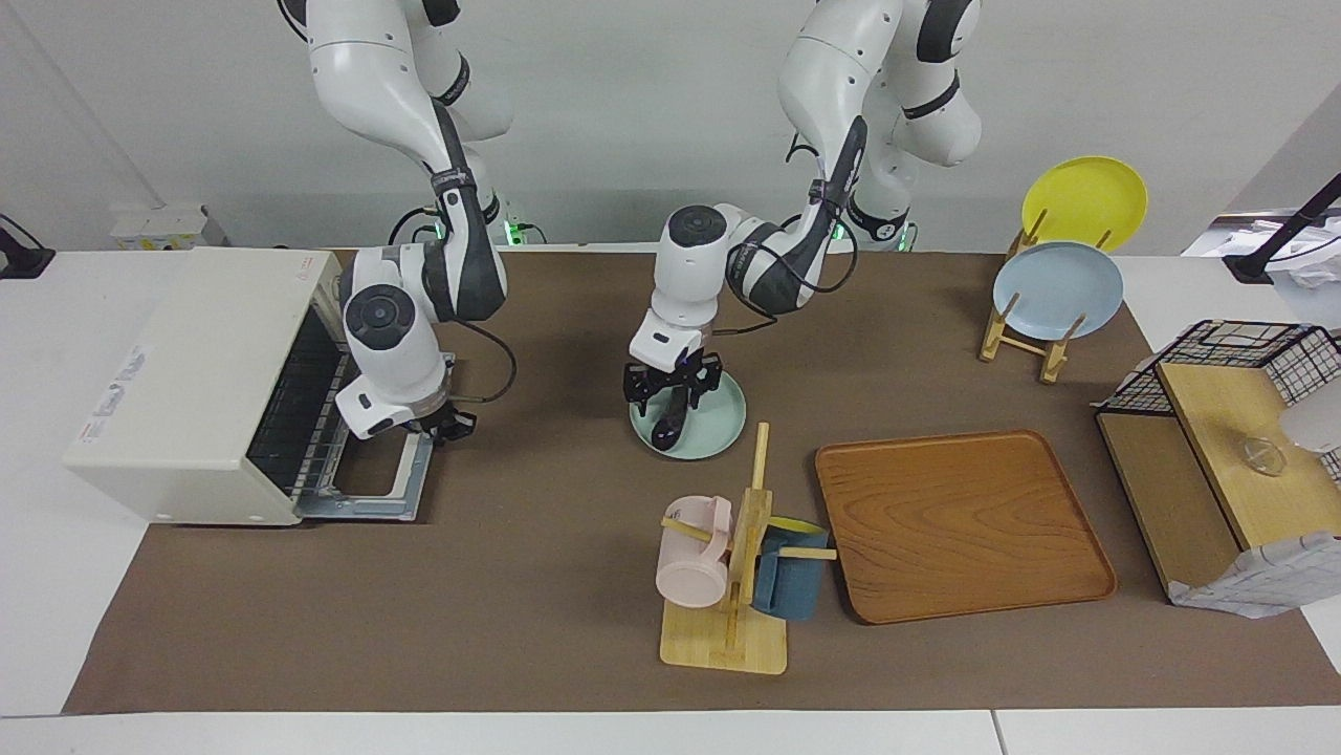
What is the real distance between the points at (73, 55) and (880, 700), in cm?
211.6
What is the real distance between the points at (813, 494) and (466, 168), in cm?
64.6
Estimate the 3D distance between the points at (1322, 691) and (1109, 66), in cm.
145.3
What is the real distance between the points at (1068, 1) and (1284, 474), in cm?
121.3
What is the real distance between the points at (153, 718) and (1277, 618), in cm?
143.1
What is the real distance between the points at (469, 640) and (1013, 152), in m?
1.86
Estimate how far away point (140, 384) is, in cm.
79.7
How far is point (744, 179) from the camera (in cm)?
185.9
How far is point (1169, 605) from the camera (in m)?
0.87
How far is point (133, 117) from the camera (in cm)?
162.3
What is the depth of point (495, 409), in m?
1.03
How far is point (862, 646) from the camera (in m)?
0.83
